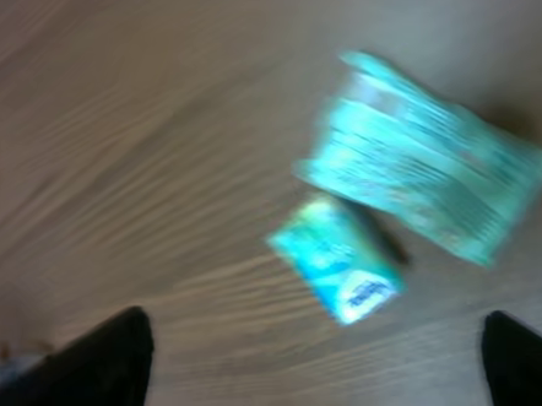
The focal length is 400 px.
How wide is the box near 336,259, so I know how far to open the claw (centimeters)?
Roughly 7.5 centimeters
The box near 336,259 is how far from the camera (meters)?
Roughly 0.232 meters
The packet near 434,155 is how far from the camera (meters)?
Roughly 0.206 meters
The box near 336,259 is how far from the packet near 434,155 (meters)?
Roughly 0.082 meters
